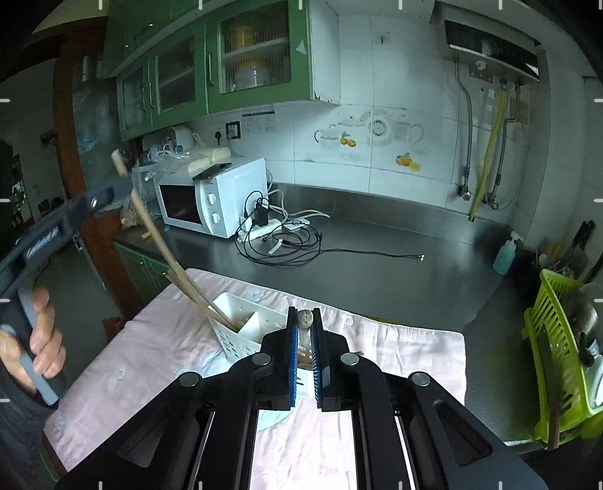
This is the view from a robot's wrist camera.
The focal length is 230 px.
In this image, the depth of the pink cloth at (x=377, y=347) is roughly 17.2 inches.
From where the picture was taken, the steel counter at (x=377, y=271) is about 26.5 inches away.
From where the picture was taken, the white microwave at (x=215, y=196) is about 29.2 inches away.
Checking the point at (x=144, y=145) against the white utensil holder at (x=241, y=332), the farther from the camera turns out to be the point at (x=144, y=145).
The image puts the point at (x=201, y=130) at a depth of 40.0 inches.
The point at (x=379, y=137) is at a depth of 30.0 inches.
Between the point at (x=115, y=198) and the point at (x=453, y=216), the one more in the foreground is the point at (x=115, y=198).
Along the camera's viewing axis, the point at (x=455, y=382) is 13.2 inches out.
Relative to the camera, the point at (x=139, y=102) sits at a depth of 28.6 inches.
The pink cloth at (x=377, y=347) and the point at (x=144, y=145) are 58.3 inches apart.
